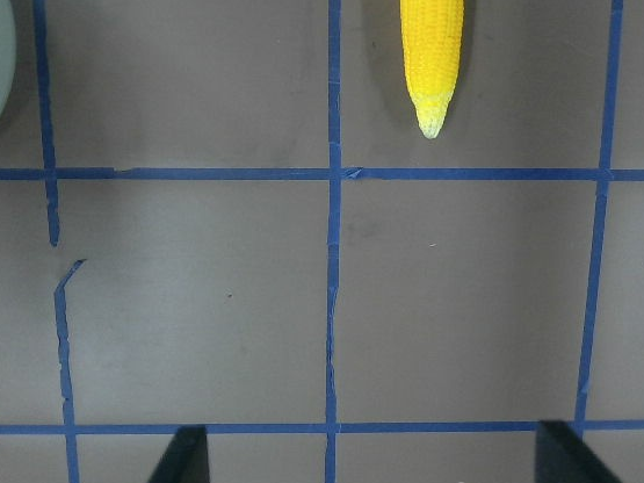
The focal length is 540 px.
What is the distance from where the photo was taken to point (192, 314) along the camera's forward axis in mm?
489

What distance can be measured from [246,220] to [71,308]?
0.584 ft

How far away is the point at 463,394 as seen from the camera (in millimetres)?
507

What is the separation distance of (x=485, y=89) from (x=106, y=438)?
46.8 cm

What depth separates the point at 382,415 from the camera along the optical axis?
50.9 centimetres

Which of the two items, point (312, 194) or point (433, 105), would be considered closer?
point (433, 105)

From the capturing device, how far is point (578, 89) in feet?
1.501

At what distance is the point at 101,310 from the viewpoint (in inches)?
19.18

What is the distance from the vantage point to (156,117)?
458 mm

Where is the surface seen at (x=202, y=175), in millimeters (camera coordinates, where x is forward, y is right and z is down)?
(467, -103, -57)

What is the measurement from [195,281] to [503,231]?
0.913 feet

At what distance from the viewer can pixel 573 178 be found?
1.548ft

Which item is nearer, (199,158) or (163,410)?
(199,158)

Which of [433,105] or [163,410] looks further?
[163,410]

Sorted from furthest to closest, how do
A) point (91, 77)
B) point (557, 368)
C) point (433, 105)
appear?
point (557, 368)
point (91, 77)
point (433, 105)

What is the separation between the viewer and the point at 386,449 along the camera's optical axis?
0.515m

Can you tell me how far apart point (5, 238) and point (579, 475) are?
49.2 cm

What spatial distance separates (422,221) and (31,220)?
0.342m

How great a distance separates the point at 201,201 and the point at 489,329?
0.285 meters

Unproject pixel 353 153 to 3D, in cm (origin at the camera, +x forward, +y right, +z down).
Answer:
(46.5, 2.7, -7.6)

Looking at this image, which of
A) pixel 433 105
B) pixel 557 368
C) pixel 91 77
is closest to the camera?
pixel 433 105

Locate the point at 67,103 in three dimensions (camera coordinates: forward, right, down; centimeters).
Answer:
(45.4, -21.4, -11.6)

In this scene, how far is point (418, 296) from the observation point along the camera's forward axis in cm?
48.9
